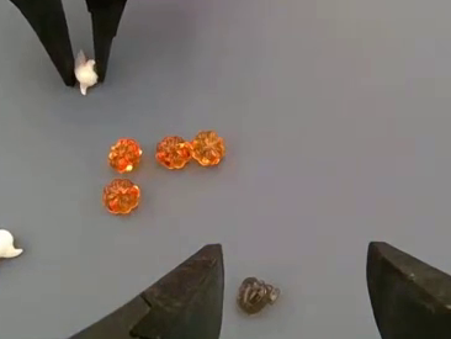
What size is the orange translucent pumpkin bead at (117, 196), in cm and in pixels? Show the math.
Real size ≈ 2.2 cm
Endpoints: (104, 196), (139, 196)
Size in pixels = 139 − 104 = 35 px
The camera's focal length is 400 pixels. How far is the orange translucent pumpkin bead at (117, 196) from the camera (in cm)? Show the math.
Depth = focal length × real size ÷ size in pixels = 400 × 2.2 ÷ 35 = 25.1 cm
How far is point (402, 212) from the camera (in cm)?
26.1
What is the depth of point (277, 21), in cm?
32.6
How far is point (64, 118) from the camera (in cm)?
28.4
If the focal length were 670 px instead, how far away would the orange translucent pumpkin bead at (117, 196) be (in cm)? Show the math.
Depth = focal length × real size ÷ size in pixels = 670 × 2.2 ÷ 35 = 42.1 cm
